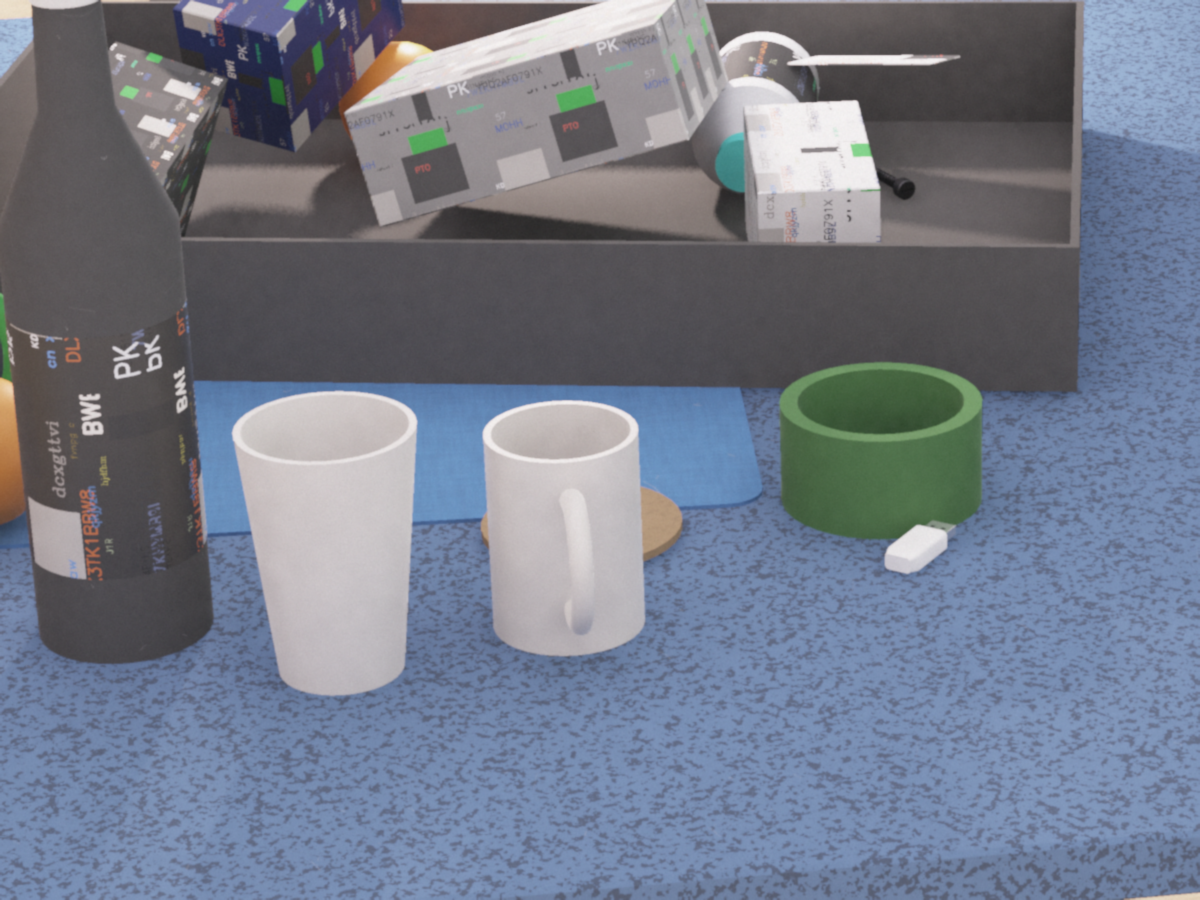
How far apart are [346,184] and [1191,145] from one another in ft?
1.58

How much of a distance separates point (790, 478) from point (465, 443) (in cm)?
17.8

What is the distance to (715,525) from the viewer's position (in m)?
1.74

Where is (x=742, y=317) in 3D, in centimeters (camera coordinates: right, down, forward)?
(7.0, -6.5, 186.5)

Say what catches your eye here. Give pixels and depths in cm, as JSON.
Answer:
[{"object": "bolt", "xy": [898, 185], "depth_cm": 210.4}, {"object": "box", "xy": [536, 104], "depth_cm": 190.5}]

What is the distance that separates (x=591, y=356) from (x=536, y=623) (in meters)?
0.29

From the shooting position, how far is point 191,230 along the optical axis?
6.911 ft

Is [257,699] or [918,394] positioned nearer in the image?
[257,699]

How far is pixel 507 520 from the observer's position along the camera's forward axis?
5.278 ft

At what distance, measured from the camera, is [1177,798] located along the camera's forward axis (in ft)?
4.89

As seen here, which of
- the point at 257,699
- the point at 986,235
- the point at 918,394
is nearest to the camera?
the point at 257,699

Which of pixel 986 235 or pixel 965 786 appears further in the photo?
pixel 986 235

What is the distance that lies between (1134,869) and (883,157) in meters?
0.78

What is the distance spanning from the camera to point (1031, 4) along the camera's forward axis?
2193 millimetres

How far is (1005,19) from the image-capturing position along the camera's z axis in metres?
2.20

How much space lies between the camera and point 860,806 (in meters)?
1.49

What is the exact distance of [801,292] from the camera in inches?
73.07

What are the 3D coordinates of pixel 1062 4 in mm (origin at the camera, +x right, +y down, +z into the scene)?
(265, -255, 2190)
